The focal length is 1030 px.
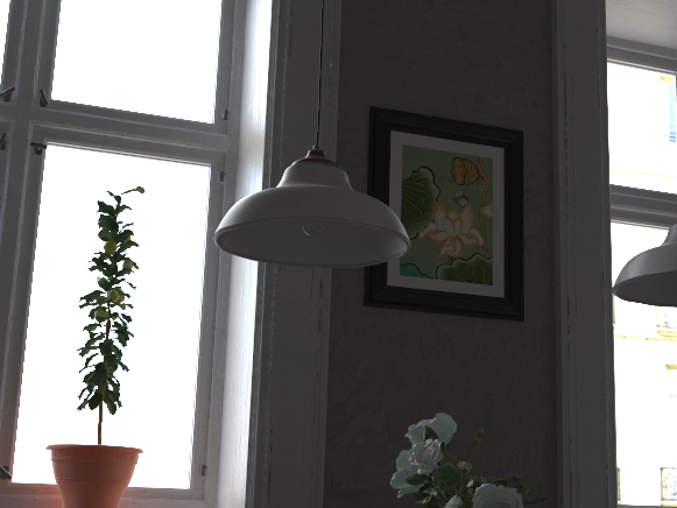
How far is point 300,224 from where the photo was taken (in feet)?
6.98

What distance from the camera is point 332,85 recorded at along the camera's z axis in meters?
3.09

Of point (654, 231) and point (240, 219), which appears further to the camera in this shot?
point (654, 231)

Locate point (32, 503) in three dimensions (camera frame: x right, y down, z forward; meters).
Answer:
(-0.87, 0.71, 2.94)

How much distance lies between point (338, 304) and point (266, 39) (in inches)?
33.1

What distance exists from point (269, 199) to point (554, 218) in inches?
64.5

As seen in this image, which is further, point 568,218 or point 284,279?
point 568,218

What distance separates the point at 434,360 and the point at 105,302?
3.19 ft

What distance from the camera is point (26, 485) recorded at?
2.98 metres

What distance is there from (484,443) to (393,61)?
3.94ft

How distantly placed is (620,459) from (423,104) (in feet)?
17.1

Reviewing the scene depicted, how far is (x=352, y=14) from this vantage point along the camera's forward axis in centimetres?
320

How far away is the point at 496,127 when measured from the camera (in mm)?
3268

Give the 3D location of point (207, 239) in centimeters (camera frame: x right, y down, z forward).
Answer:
(-42, -5, 331)

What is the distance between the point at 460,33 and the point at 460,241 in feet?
2.27

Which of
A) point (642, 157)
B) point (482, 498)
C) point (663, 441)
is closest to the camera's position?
point (482, 498)

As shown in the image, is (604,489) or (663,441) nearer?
(604,489)

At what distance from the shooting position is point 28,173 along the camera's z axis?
3173 mm

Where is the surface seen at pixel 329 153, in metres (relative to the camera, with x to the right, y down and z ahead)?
(-0.03, -0.30, 3.04)

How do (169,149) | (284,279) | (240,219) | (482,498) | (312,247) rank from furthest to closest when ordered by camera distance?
(169,149)
(284,279)
(312,247)
(240,219)
(482,498)

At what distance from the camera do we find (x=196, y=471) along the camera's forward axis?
3134 millimetres

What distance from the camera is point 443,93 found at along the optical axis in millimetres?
3246

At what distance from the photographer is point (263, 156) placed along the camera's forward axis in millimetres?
3002
